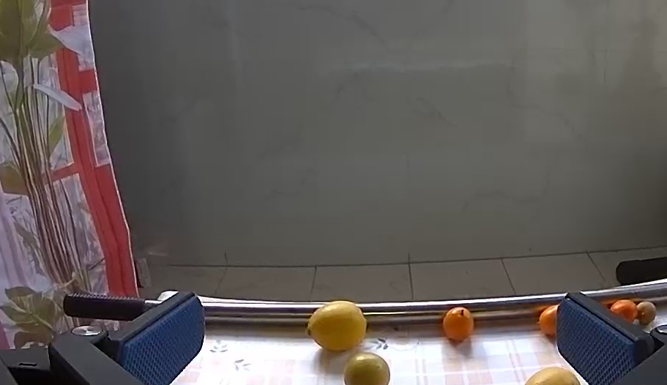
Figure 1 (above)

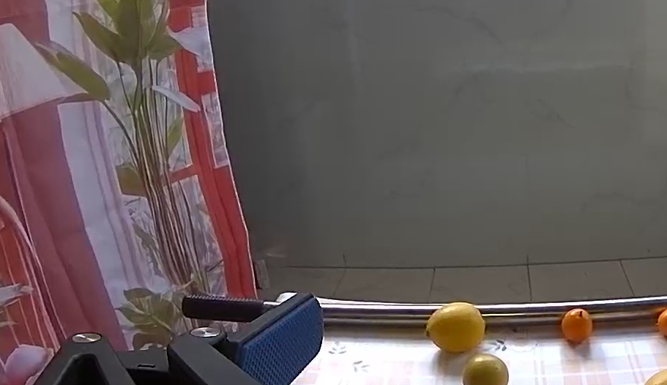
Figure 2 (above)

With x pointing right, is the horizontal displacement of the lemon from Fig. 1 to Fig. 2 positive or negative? positive
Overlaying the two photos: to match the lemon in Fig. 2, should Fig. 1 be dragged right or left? right
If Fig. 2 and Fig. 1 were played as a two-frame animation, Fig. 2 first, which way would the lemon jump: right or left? left
